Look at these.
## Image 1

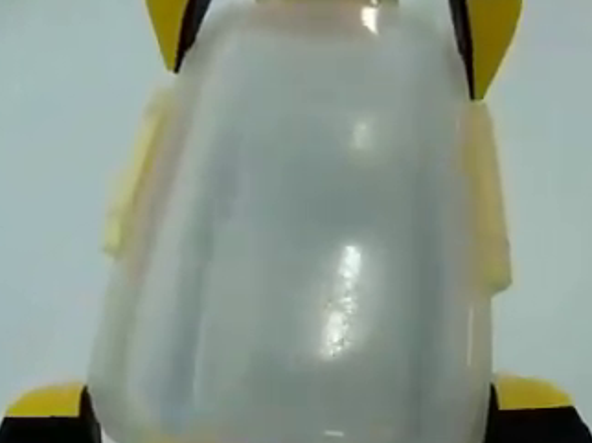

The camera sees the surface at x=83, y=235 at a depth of 19.2 centimetres.
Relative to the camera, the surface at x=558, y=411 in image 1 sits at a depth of 7.2 centimetres.
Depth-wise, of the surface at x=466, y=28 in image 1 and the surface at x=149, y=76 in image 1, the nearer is the surface at x=466, y=28 in image 1.
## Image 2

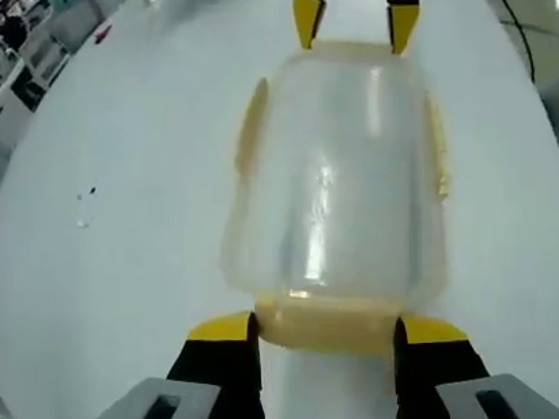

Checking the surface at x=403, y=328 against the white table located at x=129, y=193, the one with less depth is the surface at x=403, y=328.
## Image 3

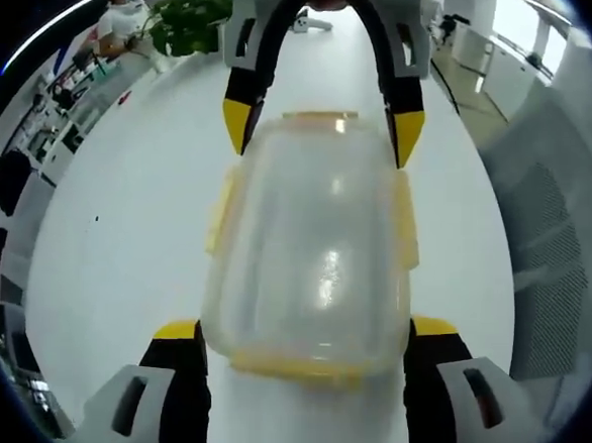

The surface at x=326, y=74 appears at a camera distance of 32.4 centimetres.
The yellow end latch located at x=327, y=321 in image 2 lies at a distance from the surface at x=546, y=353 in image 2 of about 21.3 centimetres.
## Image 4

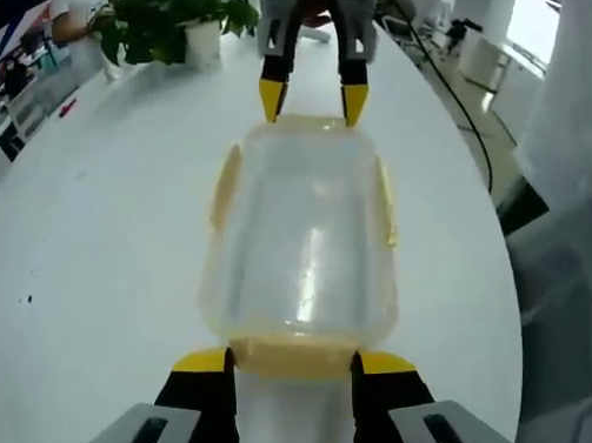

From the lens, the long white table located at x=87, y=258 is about 20.9 centimetres away.
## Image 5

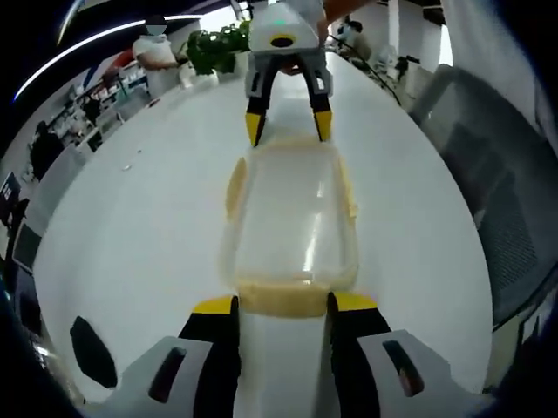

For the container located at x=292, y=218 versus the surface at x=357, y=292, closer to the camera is the surface at x=357, y=292.
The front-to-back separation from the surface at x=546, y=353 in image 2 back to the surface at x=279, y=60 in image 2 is 21.2 centimetres.
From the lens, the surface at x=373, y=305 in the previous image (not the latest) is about 18.8 centimetres away.
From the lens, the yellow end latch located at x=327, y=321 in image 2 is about 11.3 centimetres away.
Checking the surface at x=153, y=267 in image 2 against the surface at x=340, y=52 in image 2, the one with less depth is the surface at x=340, y=52 in image 2.
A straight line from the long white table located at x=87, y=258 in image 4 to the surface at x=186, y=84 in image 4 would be 38.6 centimetres long.
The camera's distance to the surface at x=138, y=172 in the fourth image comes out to 27.9 centimetres.
